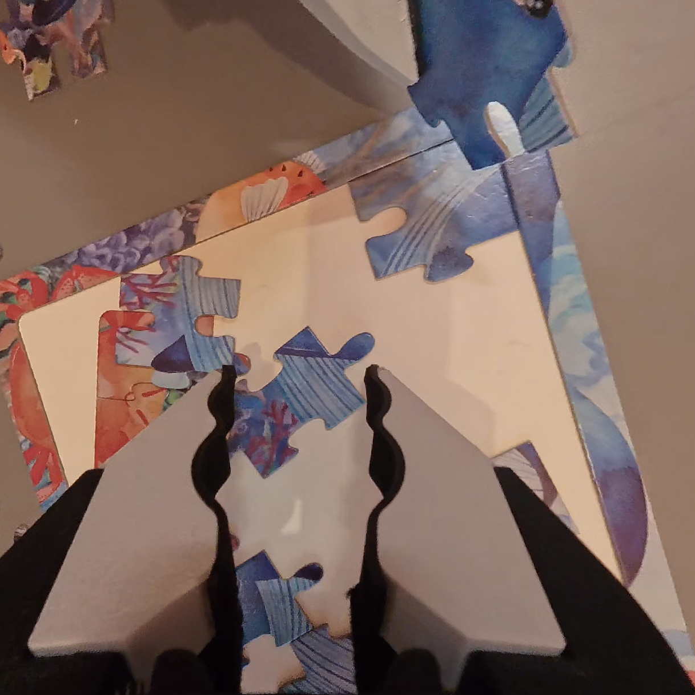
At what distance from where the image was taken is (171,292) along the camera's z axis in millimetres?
172

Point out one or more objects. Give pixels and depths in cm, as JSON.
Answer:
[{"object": "puzzle tray", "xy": [583, 318], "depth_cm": 15.8}]

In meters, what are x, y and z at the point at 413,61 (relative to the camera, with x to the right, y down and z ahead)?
(0.014, -0.068, 0.128)

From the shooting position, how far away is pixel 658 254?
157 millimetres

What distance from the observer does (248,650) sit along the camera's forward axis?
15.8 cm

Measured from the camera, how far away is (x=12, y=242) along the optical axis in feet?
0.59

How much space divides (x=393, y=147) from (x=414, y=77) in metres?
0.04

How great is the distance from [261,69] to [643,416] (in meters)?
0.17

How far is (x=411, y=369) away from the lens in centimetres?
16.2

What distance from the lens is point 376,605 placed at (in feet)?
0.23

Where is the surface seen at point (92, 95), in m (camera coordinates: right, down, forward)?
(-0.098, -0.092, 0.180)

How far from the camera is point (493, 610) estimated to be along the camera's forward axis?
6.4 cm

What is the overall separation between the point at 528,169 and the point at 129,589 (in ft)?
0.53

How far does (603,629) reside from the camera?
0.206ft
